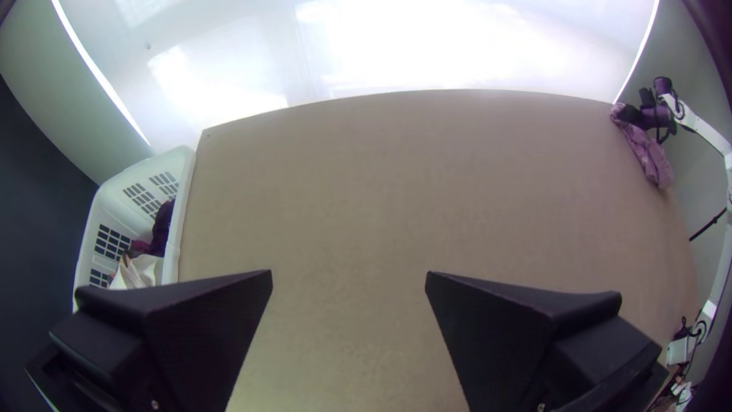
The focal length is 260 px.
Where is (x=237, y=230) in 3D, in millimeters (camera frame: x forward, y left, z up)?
(362, 162, -29)

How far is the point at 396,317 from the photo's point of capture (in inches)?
11.25

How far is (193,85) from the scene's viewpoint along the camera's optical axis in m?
0.586

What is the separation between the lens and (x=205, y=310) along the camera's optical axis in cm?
6.0

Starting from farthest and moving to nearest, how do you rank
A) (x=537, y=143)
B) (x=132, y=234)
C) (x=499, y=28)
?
(x=132, y=234)
(x=499, y=28)
(x=537, y=143)

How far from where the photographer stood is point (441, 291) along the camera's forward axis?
0.093 m

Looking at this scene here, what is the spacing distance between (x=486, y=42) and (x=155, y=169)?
2.981 feet

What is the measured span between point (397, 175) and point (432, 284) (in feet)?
0.948

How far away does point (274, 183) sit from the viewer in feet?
1.292

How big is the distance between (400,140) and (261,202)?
237 mm

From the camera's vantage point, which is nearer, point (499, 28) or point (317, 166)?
point (317, 166)

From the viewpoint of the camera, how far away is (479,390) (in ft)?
0.203

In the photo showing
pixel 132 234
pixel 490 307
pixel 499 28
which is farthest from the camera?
pixel 132 234

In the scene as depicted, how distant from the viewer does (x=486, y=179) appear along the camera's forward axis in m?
0.357

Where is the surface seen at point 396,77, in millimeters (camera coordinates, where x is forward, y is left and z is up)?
(666, -137, 377)

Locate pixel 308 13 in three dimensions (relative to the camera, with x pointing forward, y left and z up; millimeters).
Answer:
(482, 91, 461)

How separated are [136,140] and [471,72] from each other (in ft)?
3.751

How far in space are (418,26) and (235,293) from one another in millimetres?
698

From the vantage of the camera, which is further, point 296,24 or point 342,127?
point 296,24

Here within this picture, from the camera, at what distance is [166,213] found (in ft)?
1.756

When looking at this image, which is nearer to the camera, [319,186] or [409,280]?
[409,280]

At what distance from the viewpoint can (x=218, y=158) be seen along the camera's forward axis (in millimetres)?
438

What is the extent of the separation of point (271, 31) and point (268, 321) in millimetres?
613
